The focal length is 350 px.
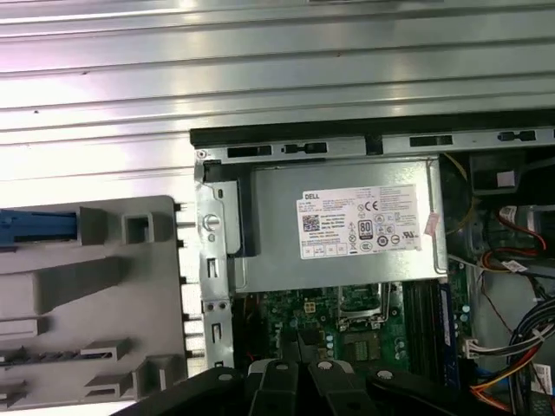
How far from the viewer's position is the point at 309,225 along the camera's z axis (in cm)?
21.7

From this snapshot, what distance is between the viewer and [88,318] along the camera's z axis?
35.9cm

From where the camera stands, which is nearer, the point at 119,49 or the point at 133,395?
the point at 133,395

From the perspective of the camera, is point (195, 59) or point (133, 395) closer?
point (133, 395)

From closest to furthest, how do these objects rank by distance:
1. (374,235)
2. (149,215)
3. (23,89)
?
(374,235) → (149,215) → (23,89)

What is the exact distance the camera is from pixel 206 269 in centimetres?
20.2

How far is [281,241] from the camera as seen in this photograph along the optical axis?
0.216 metres

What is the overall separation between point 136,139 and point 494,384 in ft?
1.456

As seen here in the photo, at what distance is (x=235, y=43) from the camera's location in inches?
15.09

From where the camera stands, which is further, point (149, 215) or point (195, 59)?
point (195, 59)

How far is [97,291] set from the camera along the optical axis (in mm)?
326

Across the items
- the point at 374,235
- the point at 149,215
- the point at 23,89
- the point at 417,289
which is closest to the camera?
the point at 374,235

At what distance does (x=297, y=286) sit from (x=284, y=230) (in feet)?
0.119

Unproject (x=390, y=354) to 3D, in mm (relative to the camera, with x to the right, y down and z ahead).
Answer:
(119, 148, 354)

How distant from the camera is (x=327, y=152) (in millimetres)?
210

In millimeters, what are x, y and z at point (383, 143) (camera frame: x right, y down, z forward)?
(66, -42, 211)

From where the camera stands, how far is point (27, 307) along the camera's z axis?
22.3 cm

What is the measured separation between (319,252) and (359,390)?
12.4cm

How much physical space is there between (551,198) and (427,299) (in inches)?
5.65

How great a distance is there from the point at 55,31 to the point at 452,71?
0.449m

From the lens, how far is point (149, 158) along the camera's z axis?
1.235 feet

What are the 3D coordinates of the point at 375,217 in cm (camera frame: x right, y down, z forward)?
(6.3, 0.3, 21.8)

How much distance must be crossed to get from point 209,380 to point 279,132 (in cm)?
14.3
